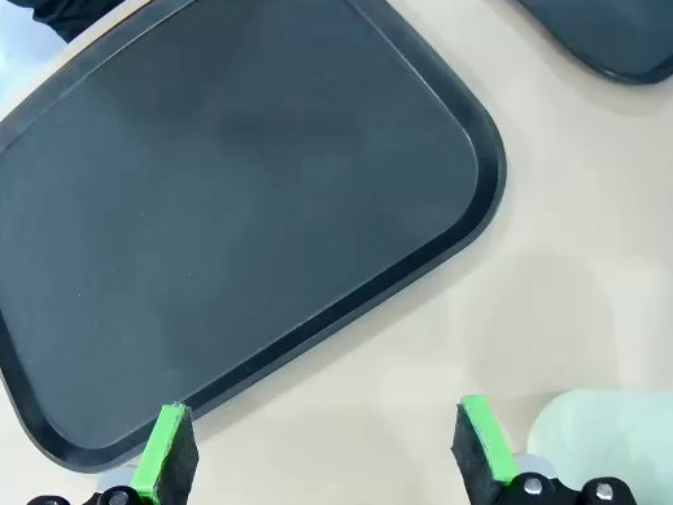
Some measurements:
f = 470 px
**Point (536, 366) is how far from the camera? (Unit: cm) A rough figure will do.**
around 24 centimeters

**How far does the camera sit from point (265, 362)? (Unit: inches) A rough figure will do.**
around 9 inches

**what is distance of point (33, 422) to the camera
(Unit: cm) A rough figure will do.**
around 25 centimeters

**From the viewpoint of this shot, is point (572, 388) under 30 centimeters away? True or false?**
true

